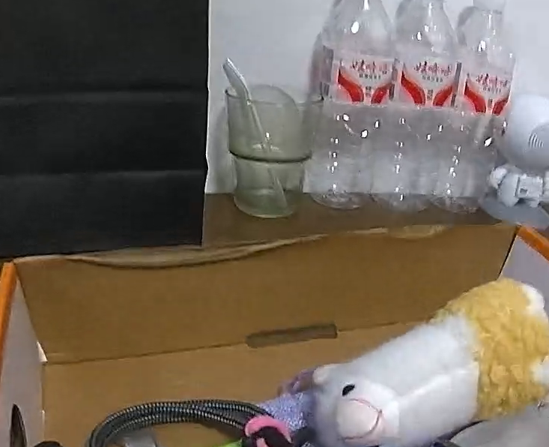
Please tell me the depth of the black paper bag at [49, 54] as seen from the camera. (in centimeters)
36.8
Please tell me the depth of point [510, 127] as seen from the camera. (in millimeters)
530
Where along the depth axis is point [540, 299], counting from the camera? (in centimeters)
23.6
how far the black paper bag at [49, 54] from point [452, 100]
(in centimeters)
35.6
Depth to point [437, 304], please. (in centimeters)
37.4
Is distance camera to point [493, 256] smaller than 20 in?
yes
